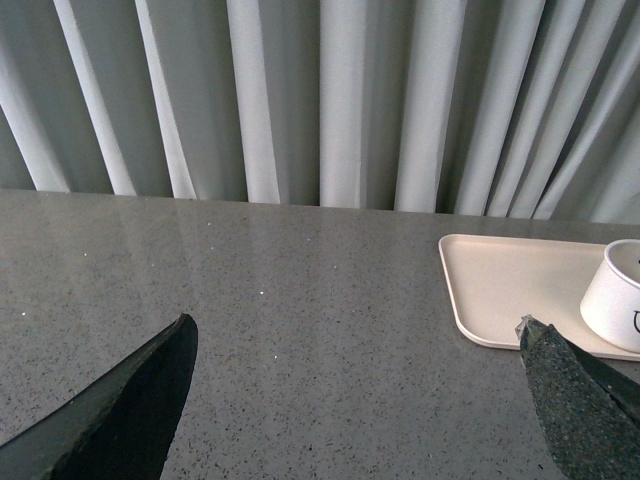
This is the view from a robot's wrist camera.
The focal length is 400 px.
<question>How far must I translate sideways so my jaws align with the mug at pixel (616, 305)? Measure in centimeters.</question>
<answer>28.5 centimeters right, more or less.</answer>
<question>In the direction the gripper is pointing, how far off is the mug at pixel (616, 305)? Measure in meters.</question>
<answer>I'd say 0.230 meters.</answer>
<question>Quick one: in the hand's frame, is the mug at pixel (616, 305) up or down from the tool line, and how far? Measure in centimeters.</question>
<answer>Move 17.6 centimeters down.</answer>
